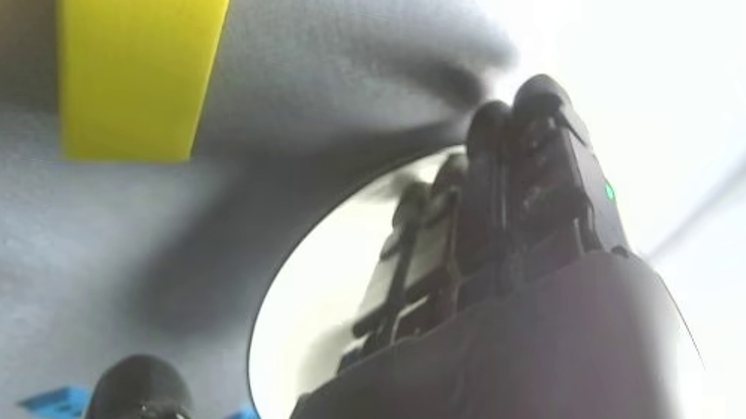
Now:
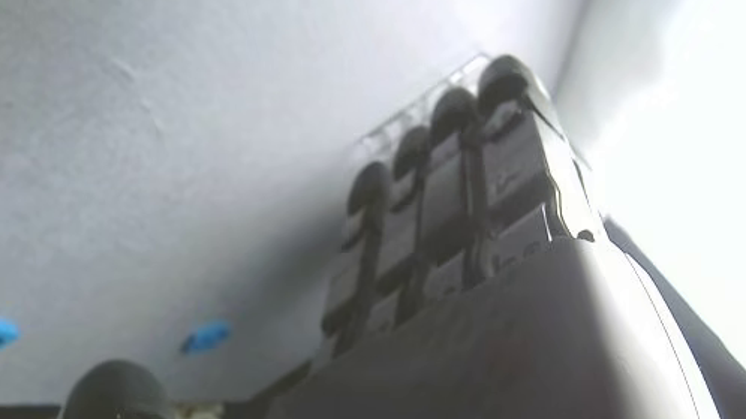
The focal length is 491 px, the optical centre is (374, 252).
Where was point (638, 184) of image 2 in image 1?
out of view
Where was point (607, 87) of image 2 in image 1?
out of view
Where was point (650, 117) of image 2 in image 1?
out of view
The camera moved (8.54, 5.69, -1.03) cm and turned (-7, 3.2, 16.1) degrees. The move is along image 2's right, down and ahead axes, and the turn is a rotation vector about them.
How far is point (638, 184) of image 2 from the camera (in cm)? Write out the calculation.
In image 1: out of view, so can't triangulate
Estimated depth ≈ 54.5 cm
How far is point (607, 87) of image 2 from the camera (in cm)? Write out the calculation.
In image 1: out of view, so can't triangulate
Estimated depth ≈ 48.1 cm
